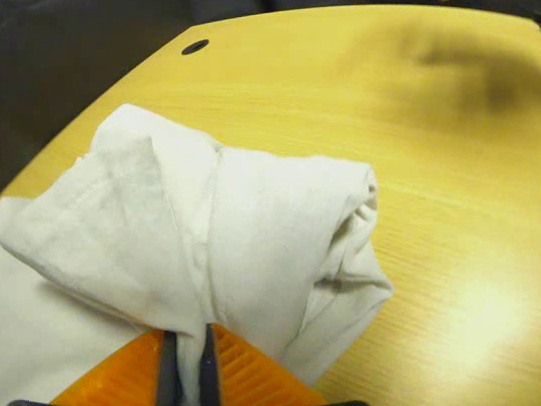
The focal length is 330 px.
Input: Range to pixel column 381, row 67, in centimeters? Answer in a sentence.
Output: Pixel column 381, row 67 has a depth from the camera of 29.2 cm.
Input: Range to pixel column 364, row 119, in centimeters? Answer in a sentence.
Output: Pixel column 364, row 119 has a depth from the camera of 24.2 cm.
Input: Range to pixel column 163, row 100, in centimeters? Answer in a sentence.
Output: Pixel column 163, row 100 has a depth from the camera of 41.0 cm.
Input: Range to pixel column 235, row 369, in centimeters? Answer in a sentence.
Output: Pixel column 235, row 369 has a depth from the camera of 9.6 cm.
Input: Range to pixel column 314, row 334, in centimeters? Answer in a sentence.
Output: Pixel column 314, row 334 has a depth from the camera of 13.2 cm.
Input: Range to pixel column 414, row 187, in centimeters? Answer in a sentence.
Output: Pixel column 414, row 187 has a depth from the camera of 18.3 cm.
